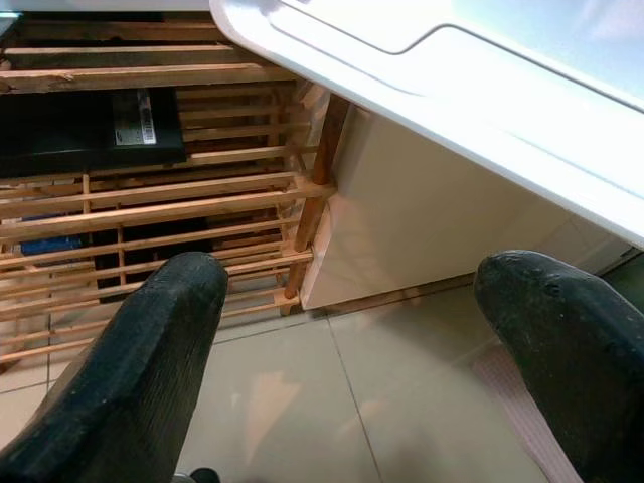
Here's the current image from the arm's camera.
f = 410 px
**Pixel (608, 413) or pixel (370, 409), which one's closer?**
pixel (608, 413)

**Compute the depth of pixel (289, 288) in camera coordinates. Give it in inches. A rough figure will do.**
around 33 inches

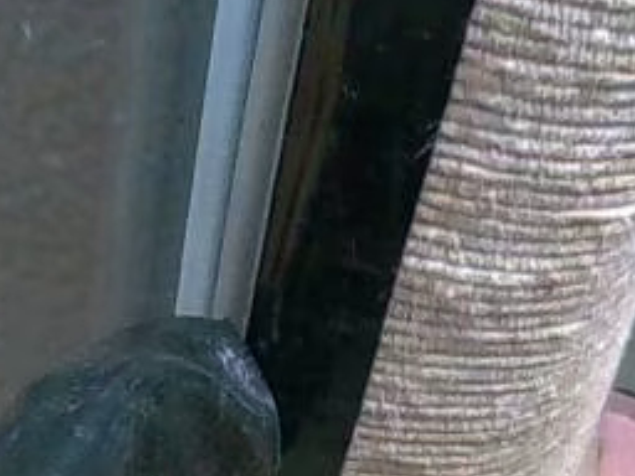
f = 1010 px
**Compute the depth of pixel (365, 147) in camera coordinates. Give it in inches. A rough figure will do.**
around 3 inches

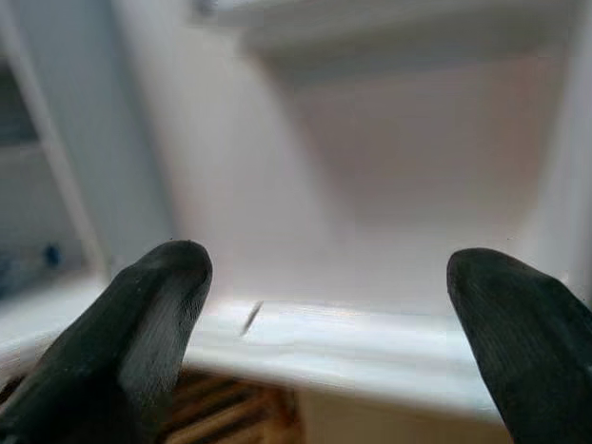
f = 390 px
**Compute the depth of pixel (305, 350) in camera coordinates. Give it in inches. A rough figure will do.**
around 12 inches

